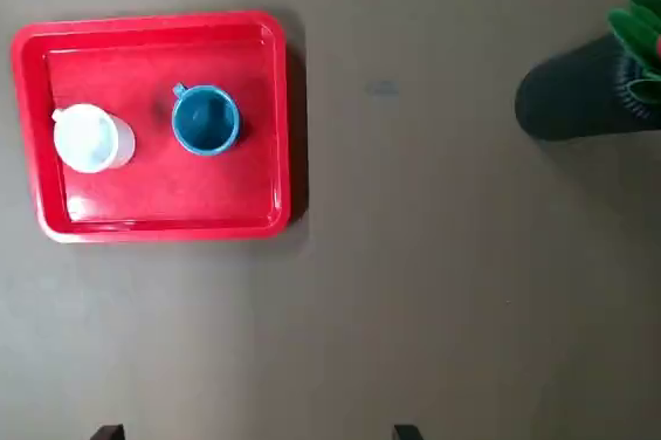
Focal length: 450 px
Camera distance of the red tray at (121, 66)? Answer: Roughly 56.7 centimetres from the viewpoint.
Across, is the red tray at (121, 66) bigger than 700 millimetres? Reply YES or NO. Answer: NO
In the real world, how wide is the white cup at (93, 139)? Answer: 9.0 centimetres
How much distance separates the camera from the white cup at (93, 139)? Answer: About 55.0 centimetres from the camera.
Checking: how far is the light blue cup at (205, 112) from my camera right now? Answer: Close to 56.1 centimetres.
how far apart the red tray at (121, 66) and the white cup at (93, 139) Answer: About 10.3 centimetres apart.
